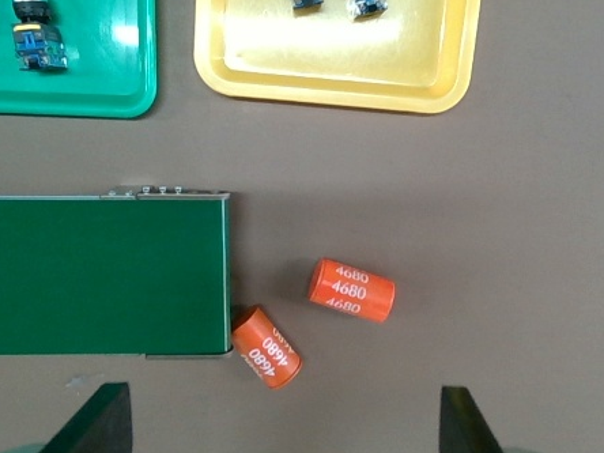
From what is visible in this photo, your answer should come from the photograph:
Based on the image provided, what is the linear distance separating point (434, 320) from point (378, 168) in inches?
7.23

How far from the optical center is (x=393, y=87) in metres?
0.523

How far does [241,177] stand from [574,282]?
0.386 metres

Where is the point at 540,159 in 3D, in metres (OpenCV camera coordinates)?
(0.254, -0.071, 0.544)

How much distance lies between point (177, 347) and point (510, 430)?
0.401 meters

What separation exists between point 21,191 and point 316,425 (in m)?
0.408

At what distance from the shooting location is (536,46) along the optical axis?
51.7 cm

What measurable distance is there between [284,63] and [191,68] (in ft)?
0.305

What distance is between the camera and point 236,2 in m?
0.506

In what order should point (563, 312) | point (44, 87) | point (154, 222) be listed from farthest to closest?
point (563, 312)
point (44, 87)
point (154, 222)

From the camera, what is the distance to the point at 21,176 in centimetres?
54.3

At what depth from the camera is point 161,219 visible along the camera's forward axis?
484 millimetres

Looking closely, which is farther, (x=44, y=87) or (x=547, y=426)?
(x=547, y=426)

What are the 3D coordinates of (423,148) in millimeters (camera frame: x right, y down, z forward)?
(127, -81, 541)

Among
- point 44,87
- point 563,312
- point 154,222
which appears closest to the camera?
point 154,222

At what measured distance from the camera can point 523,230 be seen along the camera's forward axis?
562 millimetres

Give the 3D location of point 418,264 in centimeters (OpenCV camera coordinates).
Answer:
(12.7, 4.1, 57.0)

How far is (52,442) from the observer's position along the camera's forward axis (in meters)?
0.121

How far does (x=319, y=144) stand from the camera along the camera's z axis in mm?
539

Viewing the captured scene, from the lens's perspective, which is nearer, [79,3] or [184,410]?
[79,3]

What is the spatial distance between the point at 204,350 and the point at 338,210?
0.194 meters

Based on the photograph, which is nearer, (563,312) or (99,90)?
(99,90)

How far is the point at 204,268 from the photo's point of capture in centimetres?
49.7
